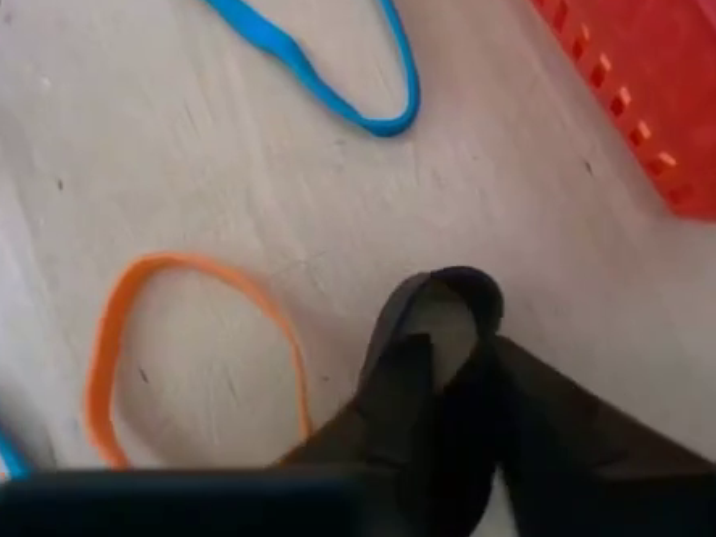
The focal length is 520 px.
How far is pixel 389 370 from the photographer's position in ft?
0.280

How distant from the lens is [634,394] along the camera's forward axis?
0.315 feet

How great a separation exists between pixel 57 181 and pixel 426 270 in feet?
0.255

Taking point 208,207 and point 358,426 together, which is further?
point 208,207

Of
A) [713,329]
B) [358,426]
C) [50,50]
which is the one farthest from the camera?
[50,50]

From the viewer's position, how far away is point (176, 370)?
10.7 centimetres

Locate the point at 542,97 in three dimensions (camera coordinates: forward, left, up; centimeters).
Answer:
(10.3, -3.8, 3.5)

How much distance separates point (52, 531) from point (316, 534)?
0.056ft

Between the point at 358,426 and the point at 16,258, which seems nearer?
the point at 358,426

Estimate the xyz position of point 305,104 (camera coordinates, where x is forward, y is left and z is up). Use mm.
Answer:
(109, 10, 34)

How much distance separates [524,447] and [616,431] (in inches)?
0.71

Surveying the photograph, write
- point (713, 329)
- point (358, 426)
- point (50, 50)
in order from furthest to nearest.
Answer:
point (50, 50) → point (713, 329) → point (358, 426)

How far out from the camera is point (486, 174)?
103 mm

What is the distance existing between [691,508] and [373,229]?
75mm

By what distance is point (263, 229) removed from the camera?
10.8 cm

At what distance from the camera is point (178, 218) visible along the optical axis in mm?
110

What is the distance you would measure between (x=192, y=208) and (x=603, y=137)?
84 mm

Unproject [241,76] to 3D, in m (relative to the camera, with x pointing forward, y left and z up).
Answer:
(0.111, 0.024, 0.040)

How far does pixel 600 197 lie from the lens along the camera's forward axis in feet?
0.328

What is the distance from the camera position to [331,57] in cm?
10.9

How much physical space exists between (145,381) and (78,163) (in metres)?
0.047

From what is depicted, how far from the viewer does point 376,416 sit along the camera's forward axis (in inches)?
2.73

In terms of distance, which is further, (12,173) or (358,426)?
(12,173)
